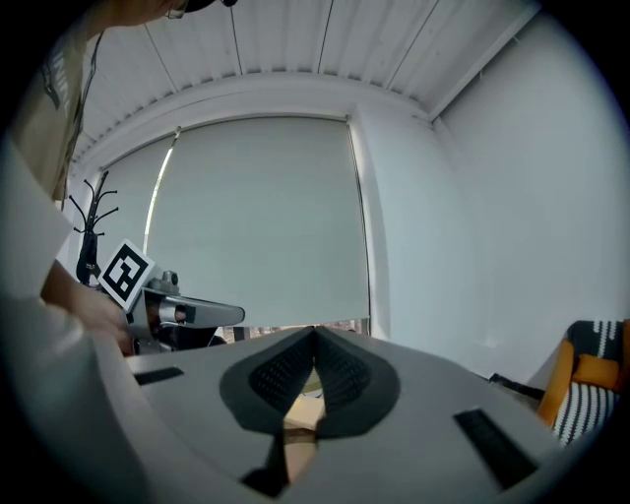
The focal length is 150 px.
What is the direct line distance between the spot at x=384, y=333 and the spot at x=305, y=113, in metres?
1.915 metres
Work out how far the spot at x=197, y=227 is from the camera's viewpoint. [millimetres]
874 millimetres
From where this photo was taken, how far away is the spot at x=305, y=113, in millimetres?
1117 millimetres
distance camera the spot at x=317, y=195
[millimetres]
1029 millimetres
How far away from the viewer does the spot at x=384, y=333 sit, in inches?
31.6 inches
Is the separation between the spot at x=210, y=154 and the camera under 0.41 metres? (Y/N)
N
